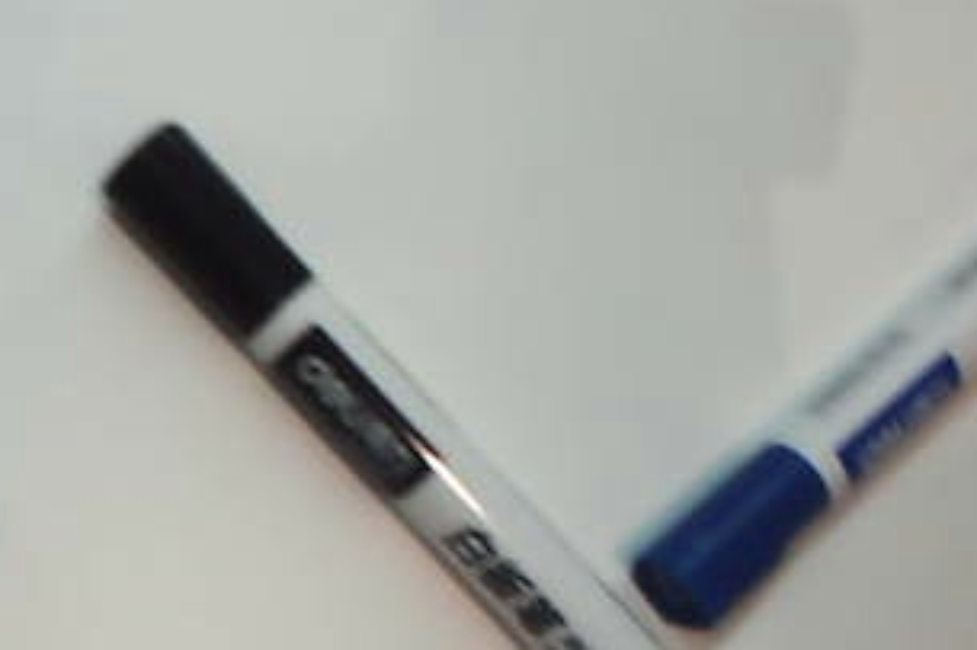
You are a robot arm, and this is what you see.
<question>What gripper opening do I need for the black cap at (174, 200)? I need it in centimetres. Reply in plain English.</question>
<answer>Looks like 1.5 cm.</answer>
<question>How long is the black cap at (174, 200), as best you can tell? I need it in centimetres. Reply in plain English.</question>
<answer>I'd say 3.0 cm.</answer>
